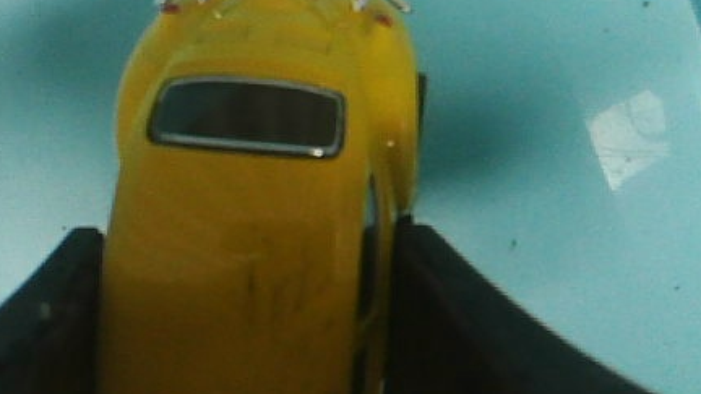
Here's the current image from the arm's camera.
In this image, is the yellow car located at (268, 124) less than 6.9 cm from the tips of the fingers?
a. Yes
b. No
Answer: a
